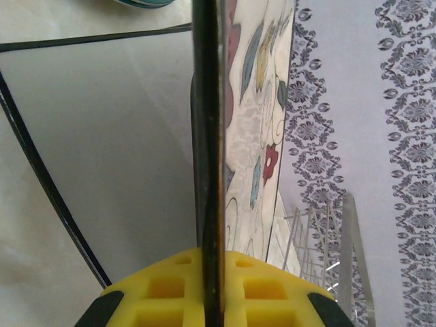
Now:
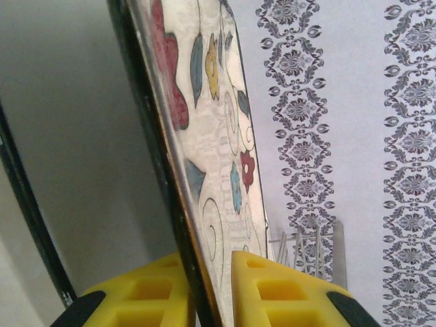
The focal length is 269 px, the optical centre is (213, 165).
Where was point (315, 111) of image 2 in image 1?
[314, 91]
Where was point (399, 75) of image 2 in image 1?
[393, 47]
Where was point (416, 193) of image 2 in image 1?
[423, 161]
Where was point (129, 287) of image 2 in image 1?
on the gripper
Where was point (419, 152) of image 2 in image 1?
[421, 120]
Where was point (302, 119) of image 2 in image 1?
[302, 100]
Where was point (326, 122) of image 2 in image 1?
[326, 100]
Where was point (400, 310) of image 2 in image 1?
[418, 273]
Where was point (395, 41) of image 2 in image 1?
[386, 14]
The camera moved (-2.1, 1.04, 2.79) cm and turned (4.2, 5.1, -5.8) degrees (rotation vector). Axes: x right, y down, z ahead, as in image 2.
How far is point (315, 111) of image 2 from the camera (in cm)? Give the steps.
Same point in image 1: (314, 91)
Lens distortion: small
With the camera's turn undone = (314, 91) rotated by (-4.2, -5.1, 5.8) degrees = (292, 123)
Shift in x = 292 - 315 = -23 px
Pixels from centre = 292 - 213 = 79 px
Depth = (focal length * move right - pixels from centre * move ahead) / shift = (269 * (-2.1) - 79 * 2.79) / (-23) = (-564.9 - 220.41) / (-23) = -785.31 / (-23) = 34.1 cm
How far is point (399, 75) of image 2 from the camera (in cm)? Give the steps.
Same point in image 1: (393, 47)
Lens distortion: small
With the camera's turn undone = (393, 47) rotated by (-4.2, -5.1, 5.8) degrees = (365, 91)
Shift in x = 365 - 399 = -34 px
Pixels from centre = 365 - 213 = 152 px
Depth = (focal length * move right - pixels from centre * move ahead) / shift = (269 * (-2.1) - 152 * 2.79) / (-34) = (-564.9 - 424.08) / (-34) = -988.98 / (-34) = 29.1 cm
